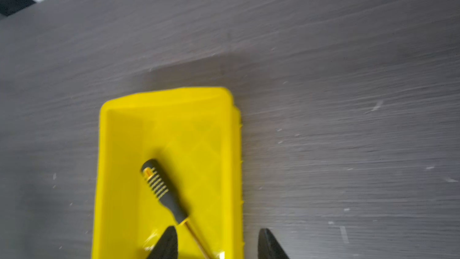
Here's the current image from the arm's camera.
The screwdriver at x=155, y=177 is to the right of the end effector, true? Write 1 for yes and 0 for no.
0
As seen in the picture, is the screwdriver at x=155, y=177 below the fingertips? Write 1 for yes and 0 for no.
0.
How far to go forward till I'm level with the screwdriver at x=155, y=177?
The screwdriver at x=155, y=177: 155 mm.
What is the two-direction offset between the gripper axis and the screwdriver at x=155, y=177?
Move the gripper 84 mm to the left and 102 mm down.
